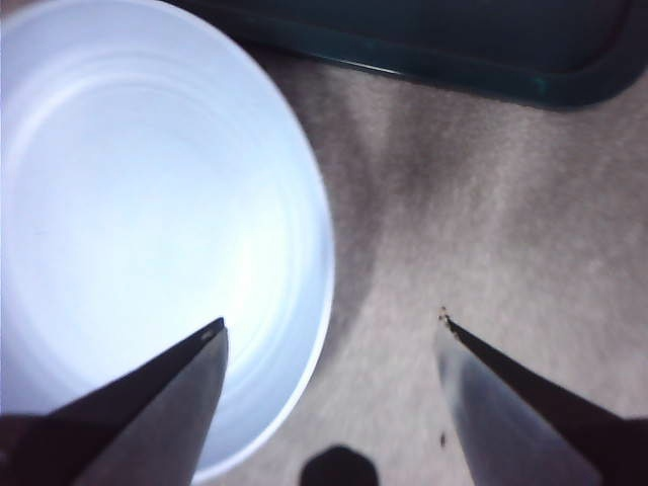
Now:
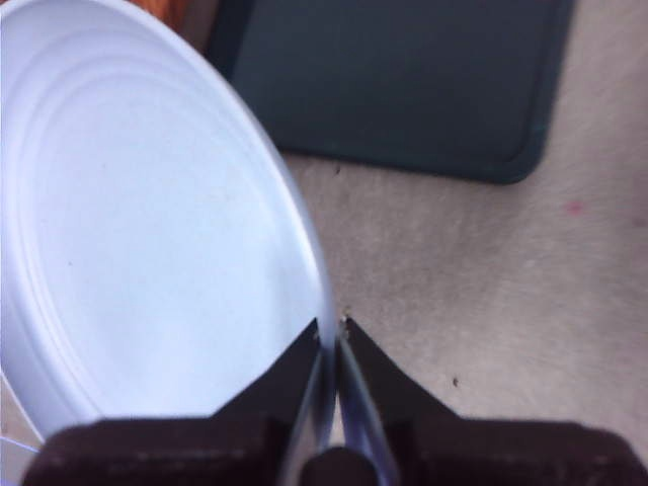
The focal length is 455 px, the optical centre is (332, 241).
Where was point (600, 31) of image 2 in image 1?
out of view
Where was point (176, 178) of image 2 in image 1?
out of view
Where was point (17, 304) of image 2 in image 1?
out of view
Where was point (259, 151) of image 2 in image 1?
moved
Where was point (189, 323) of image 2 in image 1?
out of view
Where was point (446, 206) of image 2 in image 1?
[453, 146]
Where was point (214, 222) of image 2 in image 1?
out of view
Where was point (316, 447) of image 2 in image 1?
on the gripper
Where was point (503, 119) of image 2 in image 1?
out of view
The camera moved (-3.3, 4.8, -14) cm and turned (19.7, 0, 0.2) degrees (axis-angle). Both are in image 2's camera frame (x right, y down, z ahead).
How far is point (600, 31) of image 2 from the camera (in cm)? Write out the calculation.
Same point in image 1: out of view, so can't triangulate
Estimated depth ≈ 30.7 cm
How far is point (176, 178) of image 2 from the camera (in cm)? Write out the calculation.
Same point in image 1: out of view, so can't triangulate
Estimated depth ≈ 15.8 cm
